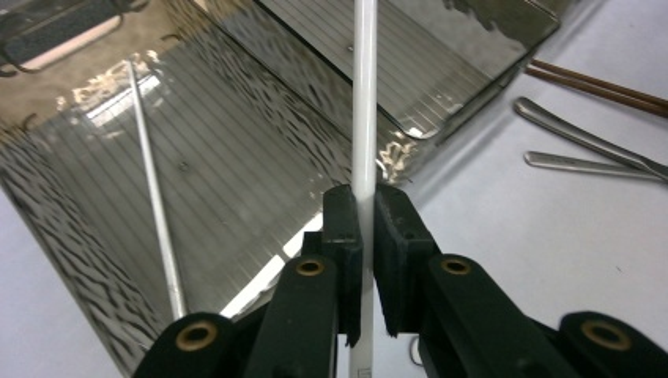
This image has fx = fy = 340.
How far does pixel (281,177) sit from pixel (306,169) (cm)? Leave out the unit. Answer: 2.0
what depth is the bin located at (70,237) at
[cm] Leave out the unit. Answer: 19.5
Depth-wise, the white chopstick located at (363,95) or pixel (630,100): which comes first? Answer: white chopstick located at (363,95)
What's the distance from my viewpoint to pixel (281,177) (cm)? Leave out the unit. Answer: 26.4
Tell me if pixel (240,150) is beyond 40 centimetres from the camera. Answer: no
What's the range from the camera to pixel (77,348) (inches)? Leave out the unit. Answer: 8.4
